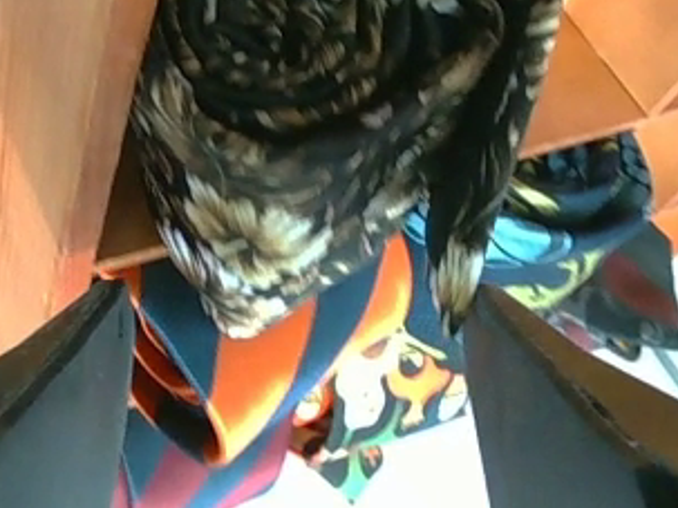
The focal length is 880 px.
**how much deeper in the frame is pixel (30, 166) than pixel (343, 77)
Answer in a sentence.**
Pixel (30, 166) is farther by 31 millimeters.

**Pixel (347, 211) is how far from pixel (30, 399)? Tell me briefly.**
~64 millimeters

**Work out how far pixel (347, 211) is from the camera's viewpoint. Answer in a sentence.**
Its depth is about 142 millimeters.

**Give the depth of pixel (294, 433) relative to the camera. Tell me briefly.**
305 millimeters, roughly.

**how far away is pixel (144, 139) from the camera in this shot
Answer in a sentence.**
It's about 146 millimeters away.

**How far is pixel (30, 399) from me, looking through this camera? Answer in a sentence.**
It's 93 millimeters away.

